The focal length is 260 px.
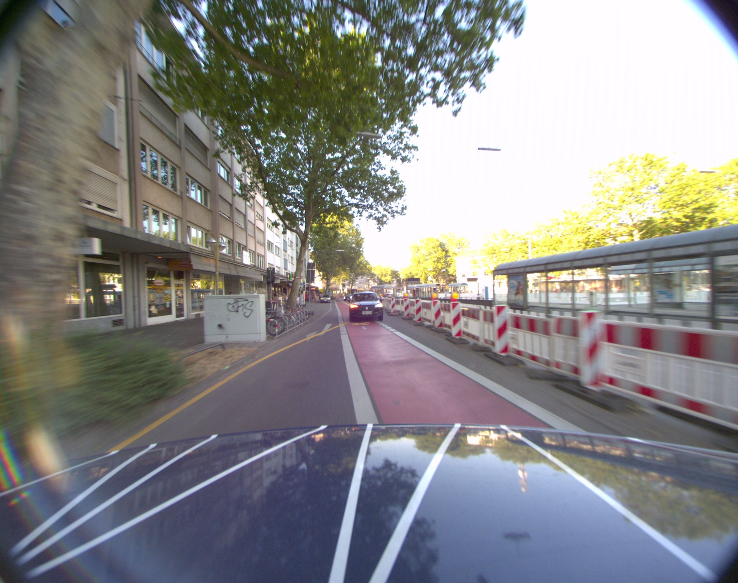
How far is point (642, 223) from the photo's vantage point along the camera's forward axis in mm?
30120

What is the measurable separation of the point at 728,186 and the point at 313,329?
168 feet

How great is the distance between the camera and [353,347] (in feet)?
26.3

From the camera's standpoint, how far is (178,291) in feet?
46.8

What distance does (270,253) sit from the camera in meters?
32.1

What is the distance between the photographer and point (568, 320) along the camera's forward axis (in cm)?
1144

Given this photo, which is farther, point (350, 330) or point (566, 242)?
point (566, 242)

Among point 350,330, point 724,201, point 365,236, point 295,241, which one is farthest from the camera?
point 365,236

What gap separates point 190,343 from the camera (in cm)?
880

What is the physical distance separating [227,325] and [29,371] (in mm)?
5602

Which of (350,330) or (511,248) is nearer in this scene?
(350,330)

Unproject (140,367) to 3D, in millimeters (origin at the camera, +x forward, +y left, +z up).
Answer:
(3704, 3288, -1042)

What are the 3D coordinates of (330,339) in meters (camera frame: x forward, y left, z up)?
(9.57, 1.47, -1.66)

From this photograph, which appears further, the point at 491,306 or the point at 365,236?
the point at 365,236

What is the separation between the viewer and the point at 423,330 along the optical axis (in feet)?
34.6

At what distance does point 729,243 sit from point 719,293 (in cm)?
133

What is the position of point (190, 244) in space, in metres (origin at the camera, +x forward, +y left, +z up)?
(15.47, 10.76, 3.00)

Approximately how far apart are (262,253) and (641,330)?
30007 millimetres

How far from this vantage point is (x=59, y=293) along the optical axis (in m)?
2.92

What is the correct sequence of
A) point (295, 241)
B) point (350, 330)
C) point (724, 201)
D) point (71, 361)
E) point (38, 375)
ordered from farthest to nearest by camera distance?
point (295, 241), point (724, 201), point (350, 330), point (71, 361), point (38, 375)

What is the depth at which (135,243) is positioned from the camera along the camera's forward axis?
833 cm

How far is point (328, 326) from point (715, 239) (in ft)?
43.9

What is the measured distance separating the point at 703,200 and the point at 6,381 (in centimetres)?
4398
